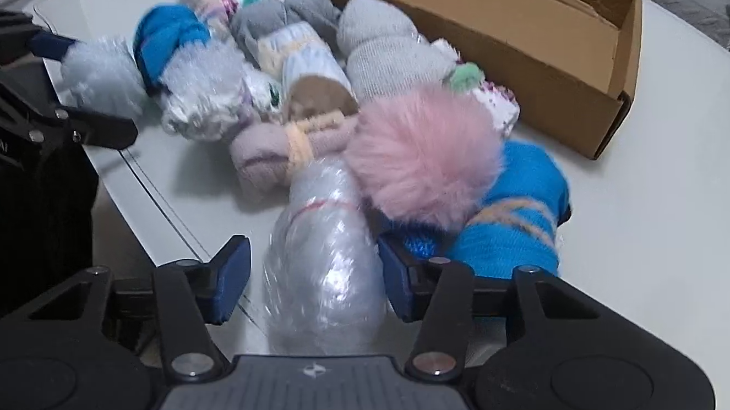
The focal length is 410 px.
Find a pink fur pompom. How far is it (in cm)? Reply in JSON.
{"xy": [424, 151], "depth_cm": 14.2}
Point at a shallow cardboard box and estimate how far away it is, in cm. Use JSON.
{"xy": [553, 32], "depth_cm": 29.3}
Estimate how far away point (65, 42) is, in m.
0.230
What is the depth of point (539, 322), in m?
0.063
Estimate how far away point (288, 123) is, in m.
0.187
